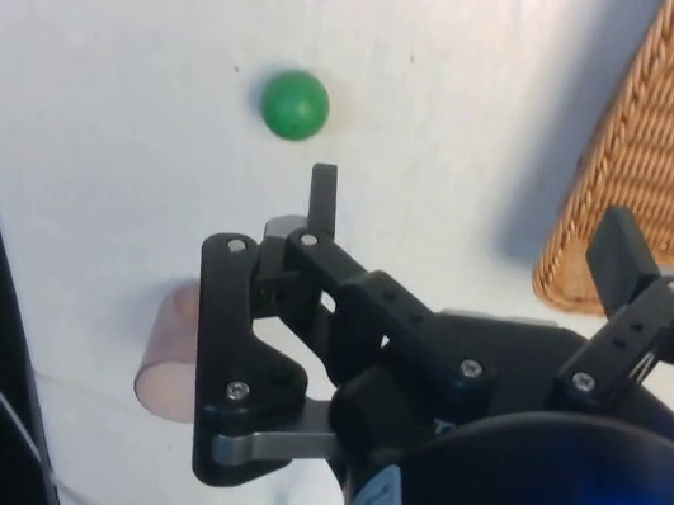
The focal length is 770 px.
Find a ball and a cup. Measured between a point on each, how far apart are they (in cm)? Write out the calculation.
Ball: pixel (295, 104), depth ≈ 47.8 cm
Cup: pixel (170, 354), depth ≈ 55.3 cm
Gap across the image ≈ 18.4 cm
Depth gap = 55.3 - 47.8 = 7.5 cm
Distance = sqrt(gap across the image^2 + depth gap^2) = sqrt(18.4^2 + 7.5^2) = 19.9 cm
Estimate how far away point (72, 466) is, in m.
0.797
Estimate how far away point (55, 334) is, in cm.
66.9
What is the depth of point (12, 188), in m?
0.569
